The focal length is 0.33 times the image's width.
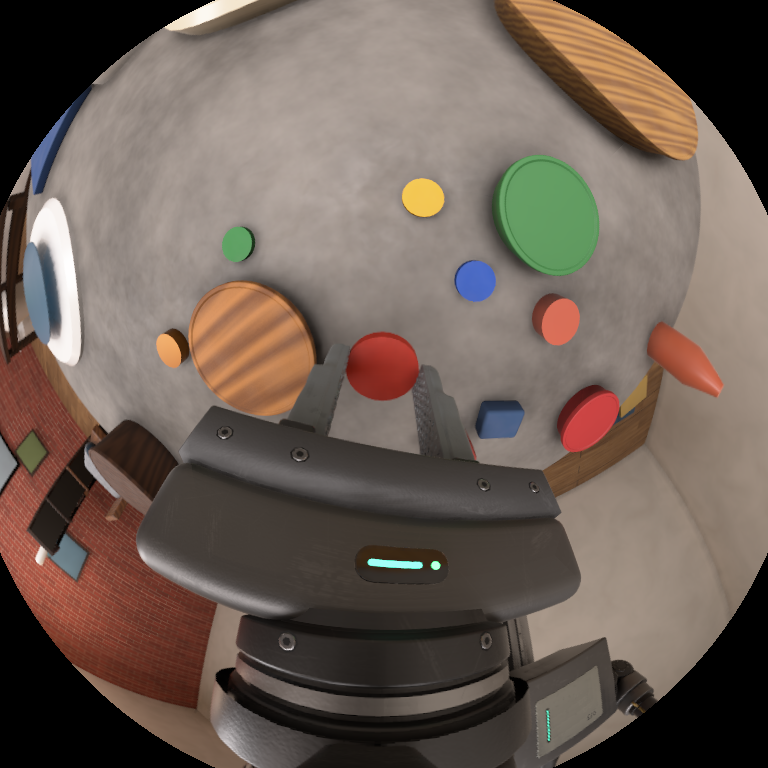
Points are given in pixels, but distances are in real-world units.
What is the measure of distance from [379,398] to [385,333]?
0.04 m

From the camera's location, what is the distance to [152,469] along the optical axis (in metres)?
0.35

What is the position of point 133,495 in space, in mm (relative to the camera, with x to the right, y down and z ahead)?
(-576, 257, 334)

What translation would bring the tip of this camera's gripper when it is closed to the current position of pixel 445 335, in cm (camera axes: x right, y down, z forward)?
(7.0, -4.5, 12.3)

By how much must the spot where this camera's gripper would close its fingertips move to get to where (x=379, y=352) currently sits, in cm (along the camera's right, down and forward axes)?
(-0.2, -0.9, -0.9)

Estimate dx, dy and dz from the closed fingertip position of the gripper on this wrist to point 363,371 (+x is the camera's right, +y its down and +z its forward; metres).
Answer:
(-0.011, 0.002, -0.002)

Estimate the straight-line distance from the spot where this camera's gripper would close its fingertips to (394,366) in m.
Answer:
0.008

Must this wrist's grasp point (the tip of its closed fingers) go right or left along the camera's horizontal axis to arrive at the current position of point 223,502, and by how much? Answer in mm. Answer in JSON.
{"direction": "left", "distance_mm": 31}

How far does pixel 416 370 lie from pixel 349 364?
4.0 cm

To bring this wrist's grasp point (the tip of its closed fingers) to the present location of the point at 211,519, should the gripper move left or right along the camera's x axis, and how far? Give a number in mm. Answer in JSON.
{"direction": "left", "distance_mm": 32}

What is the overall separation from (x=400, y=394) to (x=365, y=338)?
0.139 ft

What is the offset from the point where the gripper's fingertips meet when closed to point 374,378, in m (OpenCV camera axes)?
(-0.005, 0.006, 0.001)

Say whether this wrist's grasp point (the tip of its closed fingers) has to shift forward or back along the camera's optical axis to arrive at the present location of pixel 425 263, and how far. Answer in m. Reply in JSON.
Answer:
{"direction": "forward", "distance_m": 0.081}

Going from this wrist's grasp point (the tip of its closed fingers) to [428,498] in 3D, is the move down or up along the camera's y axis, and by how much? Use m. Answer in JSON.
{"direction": "down", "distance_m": 0.037}

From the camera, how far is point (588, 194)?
0.462ft

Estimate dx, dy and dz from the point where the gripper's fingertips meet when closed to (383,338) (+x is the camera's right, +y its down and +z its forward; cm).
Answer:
(0.1, -1.6, -1.3)

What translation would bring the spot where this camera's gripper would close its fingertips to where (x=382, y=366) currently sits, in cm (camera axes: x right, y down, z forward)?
(0.0, -0.1, -0.4)

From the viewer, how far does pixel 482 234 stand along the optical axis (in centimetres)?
21.3

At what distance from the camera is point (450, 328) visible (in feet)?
0.89

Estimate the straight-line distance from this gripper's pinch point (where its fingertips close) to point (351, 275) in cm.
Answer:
13.9
